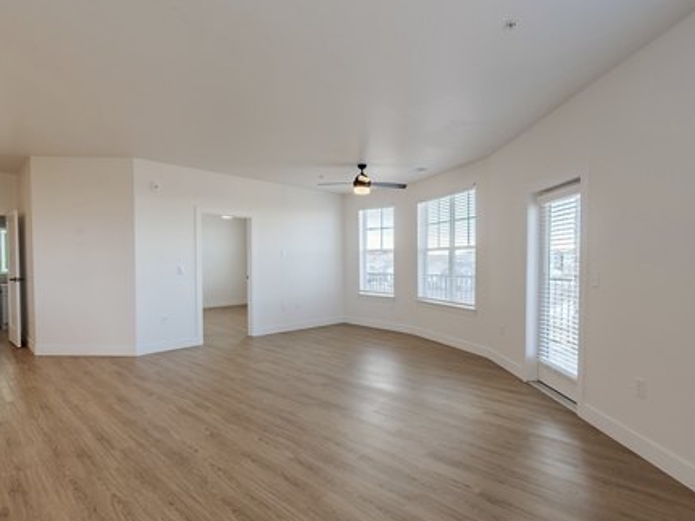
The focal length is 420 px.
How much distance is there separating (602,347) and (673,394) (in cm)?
68

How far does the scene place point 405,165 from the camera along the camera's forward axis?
600 centimetres

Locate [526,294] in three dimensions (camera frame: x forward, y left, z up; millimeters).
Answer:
(4503, -1940, -371)

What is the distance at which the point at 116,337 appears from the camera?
5.74m

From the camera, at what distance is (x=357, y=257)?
8411 millimetres

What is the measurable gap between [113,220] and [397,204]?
14.9ft

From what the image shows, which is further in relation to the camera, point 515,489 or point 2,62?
point 2,62

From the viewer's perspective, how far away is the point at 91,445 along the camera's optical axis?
2986 millimetres

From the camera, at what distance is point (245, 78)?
315cm

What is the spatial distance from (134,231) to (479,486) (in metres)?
5.25

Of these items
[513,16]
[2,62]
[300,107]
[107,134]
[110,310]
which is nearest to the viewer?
[513,16]

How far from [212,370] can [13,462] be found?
2331 mm

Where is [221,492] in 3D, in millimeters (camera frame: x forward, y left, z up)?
(2379, 727, -1345)

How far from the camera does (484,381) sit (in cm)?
454

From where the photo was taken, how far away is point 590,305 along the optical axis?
3.32m

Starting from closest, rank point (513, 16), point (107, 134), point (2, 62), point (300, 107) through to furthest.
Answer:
point (513, 16) < point (2, 62) < point (300, 107) < point (107, 134)

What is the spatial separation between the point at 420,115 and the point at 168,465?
3.51 m

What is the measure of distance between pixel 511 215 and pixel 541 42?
248 centimetres

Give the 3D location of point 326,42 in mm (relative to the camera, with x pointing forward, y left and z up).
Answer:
(2666, 131, 1365)

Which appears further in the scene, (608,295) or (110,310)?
(110,310)

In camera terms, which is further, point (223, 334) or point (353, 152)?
point (223, 334)

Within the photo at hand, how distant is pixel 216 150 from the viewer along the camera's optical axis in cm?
528

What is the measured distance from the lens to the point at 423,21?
2432 millimetres
